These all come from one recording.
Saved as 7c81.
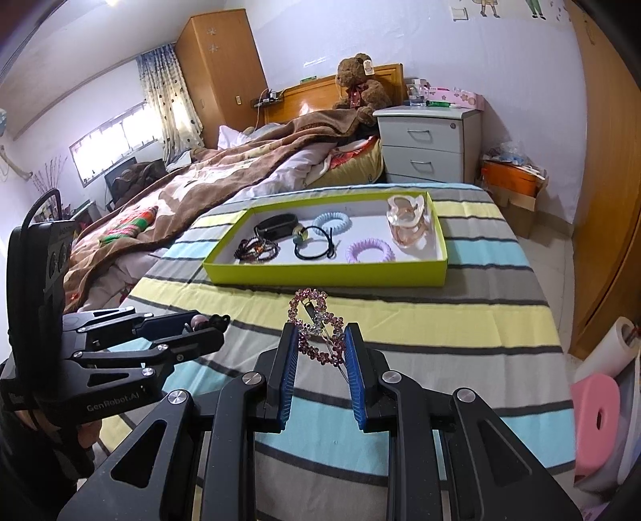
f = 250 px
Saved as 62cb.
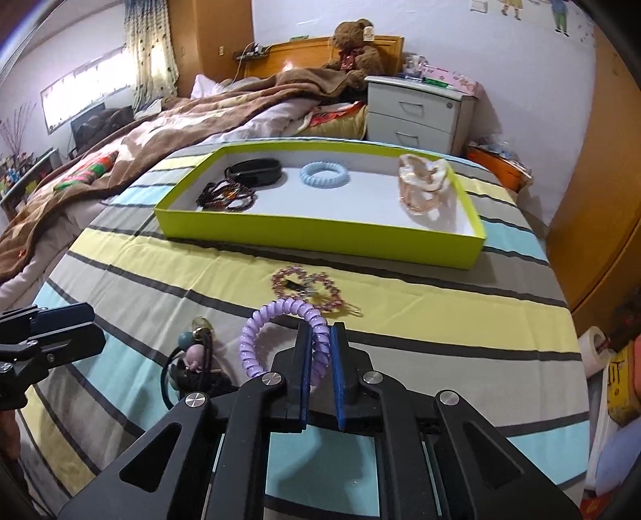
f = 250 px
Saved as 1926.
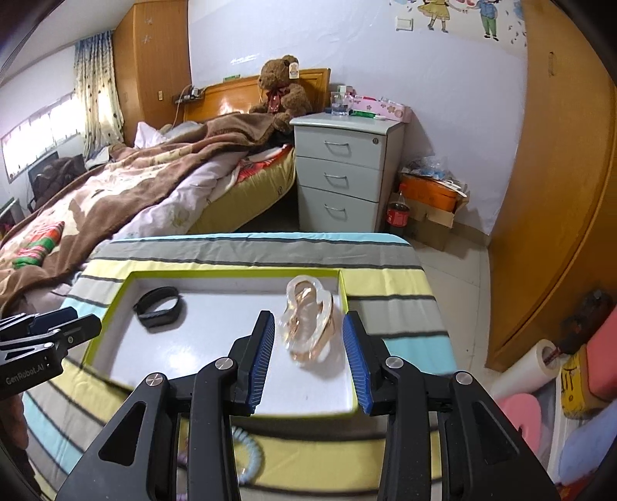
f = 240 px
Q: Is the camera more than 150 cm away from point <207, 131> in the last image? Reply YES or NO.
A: NO
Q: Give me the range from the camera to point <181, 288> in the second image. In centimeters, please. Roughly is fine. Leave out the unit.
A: 17
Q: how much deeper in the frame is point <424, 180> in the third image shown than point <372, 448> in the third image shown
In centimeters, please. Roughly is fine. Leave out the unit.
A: 84
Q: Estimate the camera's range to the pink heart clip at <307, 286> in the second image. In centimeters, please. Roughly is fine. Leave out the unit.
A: 16
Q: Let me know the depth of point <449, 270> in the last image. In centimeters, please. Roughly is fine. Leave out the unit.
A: 98
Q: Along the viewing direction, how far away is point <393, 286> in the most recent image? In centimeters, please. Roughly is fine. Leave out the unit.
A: 28
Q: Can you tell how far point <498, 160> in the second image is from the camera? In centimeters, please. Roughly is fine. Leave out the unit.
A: 81
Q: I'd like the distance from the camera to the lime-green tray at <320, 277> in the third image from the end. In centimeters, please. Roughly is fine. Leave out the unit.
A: 25
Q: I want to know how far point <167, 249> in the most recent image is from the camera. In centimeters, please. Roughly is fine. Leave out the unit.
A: 35
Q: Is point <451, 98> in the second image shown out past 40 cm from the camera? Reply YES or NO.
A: YES
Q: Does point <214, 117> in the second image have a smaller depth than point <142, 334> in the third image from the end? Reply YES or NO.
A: NO
